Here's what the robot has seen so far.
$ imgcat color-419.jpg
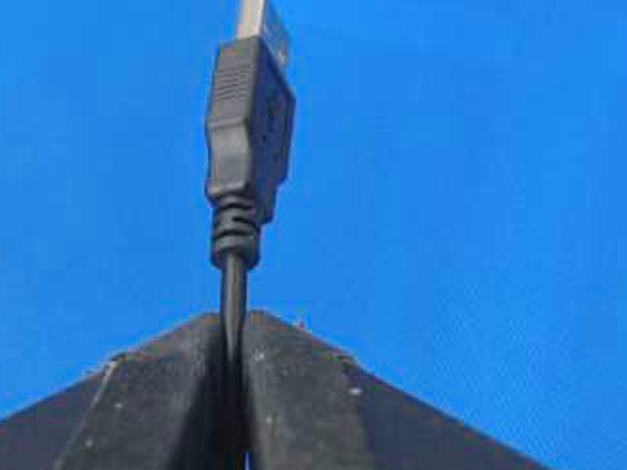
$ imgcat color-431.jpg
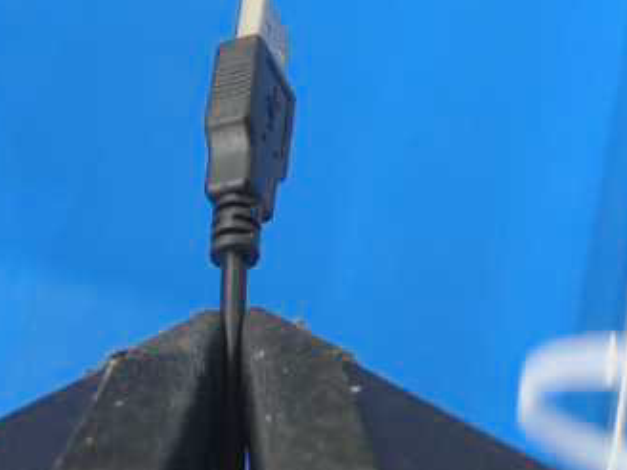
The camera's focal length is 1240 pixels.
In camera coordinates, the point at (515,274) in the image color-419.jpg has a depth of 28.5cm.
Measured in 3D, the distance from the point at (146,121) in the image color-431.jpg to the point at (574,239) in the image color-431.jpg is 10.4cm.
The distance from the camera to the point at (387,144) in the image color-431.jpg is 29.5cm.
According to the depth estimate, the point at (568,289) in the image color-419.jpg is 28.4cm from the camera.
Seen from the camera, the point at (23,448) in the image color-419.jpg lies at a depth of 9.2cm.
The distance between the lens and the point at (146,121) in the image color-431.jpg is 29.7cm.
